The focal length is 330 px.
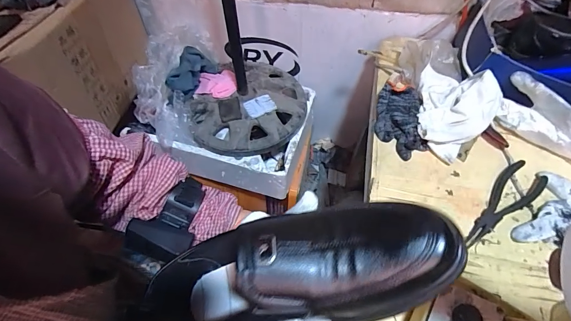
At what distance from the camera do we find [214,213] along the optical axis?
383 millimetres

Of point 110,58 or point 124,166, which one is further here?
point 110,58

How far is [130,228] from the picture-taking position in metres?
0.347

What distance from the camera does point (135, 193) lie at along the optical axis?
13.89 inches

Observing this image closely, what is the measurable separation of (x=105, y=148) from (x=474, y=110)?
55.8cm

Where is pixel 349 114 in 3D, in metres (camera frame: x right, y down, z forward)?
(0.193, -0.137, 1.003)

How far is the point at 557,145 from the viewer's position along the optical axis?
0.571 m

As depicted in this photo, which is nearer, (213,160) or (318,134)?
(213,160)

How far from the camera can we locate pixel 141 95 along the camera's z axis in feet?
2.609

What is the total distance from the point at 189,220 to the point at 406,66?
51.6 cm

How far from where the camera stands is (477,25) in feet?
2.016

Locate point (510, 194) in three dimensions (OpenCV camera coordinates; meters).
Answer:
(0.363, 0.055, 0.539)

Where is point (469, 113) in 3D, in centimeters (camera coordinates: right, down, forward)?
(31.3, -8.1, 57.0)

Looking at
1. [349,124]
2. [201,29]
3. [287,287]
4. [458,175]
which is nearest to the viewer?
[287,287]

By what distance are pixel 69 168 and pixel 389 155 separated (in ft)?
1.550

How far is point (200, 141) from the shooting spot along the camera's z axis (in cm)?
75.5

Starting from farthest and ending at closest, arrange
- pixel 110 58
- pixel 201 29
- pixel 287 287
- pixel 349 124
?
pixel 349 124 > pixel 201 29 > pixel 110 58 > pixel 287 287

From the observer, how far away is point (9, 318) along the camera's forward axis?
185 millimetres

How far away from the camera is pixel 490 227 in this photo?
0.502m

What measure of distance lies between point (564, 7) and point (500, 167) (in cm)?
35.2

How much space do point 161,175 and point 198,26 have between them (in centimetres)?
60.8

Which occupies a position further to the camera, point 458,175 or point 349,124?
point 349,124

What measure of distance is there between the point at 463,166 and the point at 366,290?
40.7 cm
